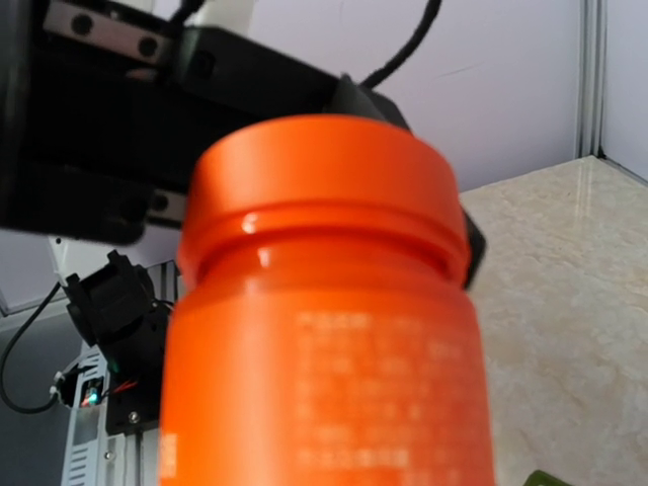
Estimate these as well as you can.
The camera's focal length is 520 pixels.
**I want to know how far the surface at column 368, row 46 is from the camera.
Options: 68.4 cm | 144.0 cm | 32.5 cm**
68.4 cm

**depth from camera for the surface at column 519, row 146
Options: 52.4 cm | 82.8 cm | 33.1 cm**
82.8 cm

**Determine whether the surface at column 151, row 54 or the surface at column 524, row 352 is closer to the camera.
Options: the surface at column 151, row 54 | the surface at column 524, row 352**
the surface at column 151, row 54

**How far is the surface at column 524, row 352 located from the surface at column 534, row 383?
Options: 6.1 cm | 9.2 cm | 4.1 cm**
4.1 cm

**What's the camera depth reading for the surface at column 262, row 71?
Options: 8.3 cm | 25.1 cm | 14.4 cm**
14.4 cm

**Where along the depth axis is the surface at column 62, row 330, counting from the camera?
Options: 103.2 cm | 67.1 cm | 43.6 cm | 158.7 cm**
67.1 cm

